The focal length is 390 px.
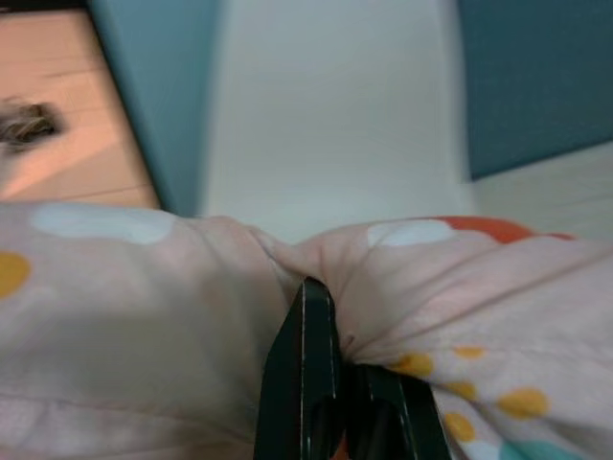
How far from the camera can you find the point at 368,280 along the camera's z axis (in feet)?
0.277

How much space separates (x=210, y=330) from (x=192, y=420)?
2.1 cm

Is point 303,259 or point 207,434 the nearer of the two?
point 207,434

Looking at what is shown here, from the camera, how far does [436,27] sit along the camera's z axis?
473 mm

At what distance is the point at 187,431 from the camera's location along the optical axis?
2.95 inches

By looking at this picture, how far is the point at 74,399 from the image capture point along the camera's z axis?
0.249ft

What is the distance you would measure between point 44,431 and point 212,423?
3.2 centimetres

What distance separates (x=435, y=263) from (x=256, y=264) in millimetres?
46

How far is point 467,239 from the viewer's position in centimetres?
8.6

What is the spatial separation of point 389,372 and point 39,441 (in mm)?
68

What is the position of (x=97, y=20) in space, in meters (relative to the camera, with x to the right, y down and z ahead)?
(-0.268, -0.262, 0.489)

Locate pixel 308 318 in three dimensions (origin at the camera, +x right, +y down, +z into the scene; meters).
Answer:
(0.000, 0.018, 0.080)

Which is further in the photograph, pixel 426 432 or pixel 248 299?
pixel 248 299

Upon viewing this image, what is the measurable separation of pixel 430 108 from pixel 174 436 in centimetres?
52.5

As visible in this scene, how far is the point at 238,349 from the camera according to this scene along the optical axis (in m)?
0.089

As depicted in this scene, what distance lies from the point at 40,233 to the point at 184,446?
5.4cm

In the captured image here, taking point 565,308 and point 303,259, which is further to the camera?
point 303,259

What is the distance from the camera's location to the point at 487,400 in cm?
6.7

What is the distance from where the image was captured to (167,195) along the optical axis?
0.677m

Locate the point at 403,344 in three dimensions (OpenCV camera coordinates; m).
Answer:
(0.017, 0.021, 0.070)

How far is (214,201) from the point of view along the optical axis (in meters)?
0.592
